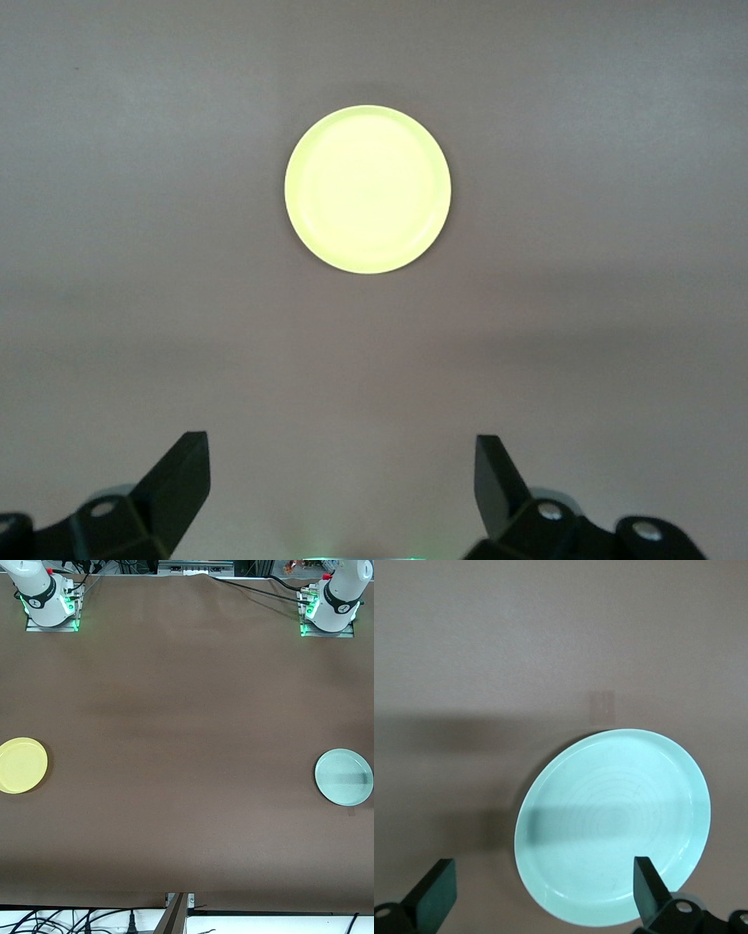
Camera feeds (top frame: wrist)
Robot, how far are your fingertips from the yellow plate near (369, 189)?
About 39.0 centimeters.
